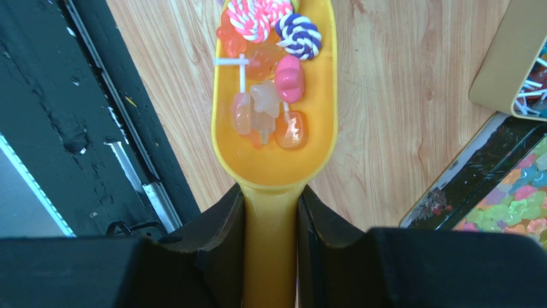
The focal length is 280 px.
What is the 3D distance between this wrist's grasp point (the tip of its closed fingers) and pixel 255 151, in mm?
29

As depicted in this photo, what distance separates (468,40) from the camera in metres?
0.242

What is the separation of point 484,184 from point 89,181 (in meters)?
0.393

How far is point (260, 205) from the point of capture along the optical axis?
0.373ft

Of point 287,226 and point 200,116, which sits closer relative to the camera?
point 287,226

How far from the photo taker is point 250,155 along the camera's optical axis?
125 millimetres

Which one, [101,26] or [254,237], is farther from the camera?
[101,26]

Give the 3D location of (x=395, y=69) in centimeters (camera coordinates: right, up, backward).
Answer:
(11.6, 7.7, -25.2)

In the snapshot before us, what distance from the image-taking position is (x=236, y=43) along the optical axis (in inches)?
4.84

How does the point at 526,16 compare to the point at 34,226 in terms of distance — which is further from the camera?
the point at 34,226

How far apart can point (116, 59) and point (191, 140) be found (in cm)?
10.5

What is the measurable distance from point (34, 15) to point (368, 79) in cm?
29.7

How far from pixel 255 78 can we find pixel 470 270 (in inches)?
4.37

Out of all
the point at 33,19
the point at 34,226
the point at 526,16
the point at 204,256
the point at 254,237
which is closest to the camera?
the point at 204,256

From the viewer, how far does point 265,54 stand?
12.4 cm

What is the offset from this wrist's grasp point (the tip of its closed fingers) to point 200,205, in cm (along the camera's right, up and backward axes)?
(-7.9, -4.3, -16.6)

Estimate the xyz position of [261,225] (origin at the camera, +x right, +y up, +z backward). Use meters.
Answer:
(-0.003, -0.030, -0.113)

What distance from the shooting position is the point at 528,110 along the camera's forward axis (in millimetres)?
263

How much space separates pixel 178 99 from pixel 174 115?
17mm

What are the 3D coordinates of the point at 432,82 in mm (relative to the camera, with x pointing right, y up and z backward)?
(153, 66, -257)

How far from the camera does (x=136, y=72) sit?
268 mm

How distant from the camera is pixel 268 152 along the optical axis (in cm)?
12.8

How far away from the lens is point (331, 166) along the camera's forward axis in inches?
11.58

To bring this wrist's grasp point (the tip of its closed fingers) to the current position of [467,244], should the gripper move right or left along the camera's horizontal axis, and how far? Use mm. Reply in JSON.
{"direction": "right", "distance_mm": 24}

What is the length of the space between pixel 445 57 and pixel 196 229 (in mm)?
269

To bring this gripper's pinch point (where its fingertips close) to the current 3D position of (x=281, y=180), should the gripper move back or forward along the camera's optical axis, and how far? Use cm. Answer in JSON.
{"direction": "back", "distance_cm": 3.5}

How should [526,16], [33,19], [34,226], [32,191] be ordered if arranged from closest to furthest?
1. [526,16]
2. [33,19]
3. [32,191]
4. [34,226]
